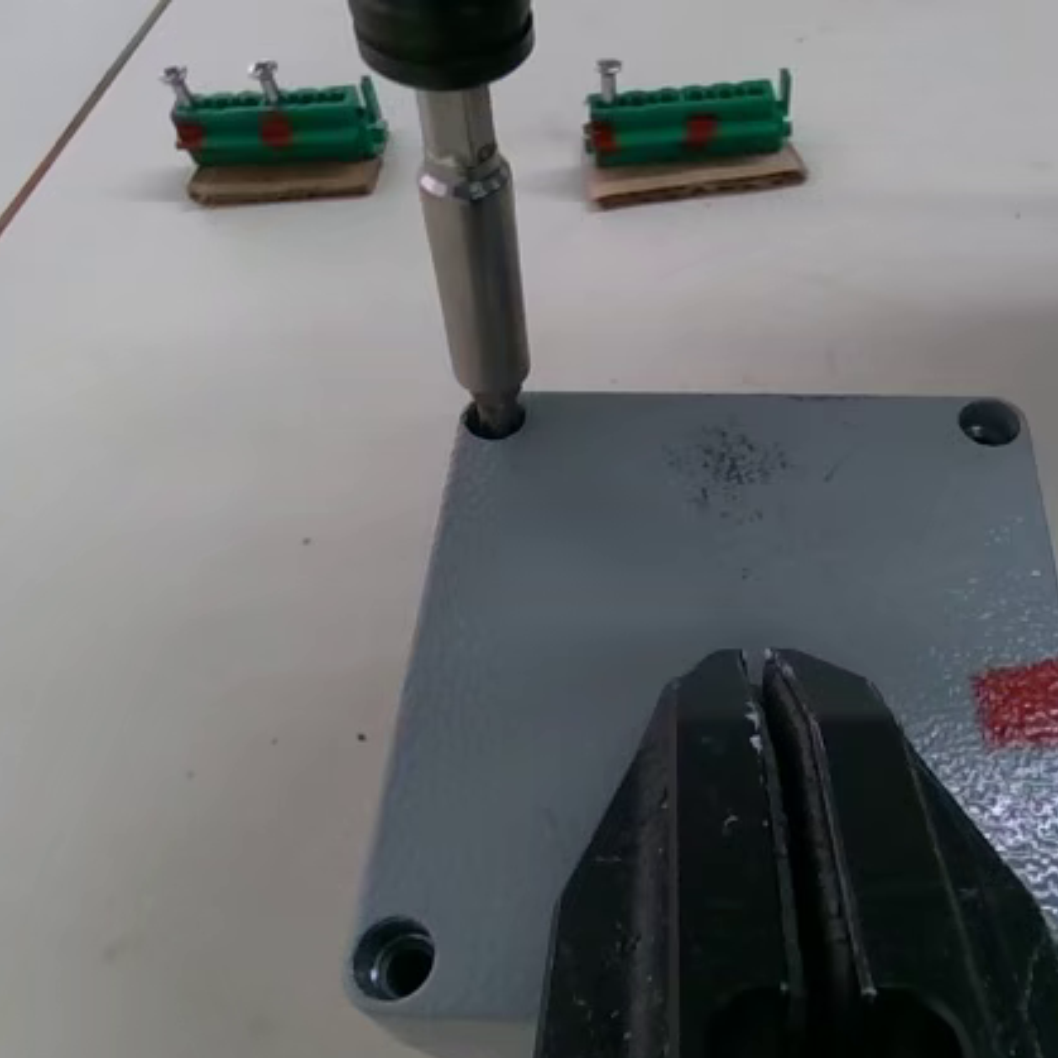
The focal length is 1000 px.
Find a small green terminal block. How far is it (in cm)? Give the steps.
Pixel: (698, 119)
Edge pixels: (590, 112), (789, 121)
Apparent size = sqrt((789 - 590)^2 + (121 - 112)^2) = 199 px
Real size ≈ 4.7 cm
Distance = focal length * real size / apparent size = 1000 * 4.7 / 199 = 23.6 cm
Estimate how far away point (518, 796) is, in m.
0.098
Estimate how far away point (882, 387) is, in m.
0.203
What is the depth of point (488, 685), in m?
0.104
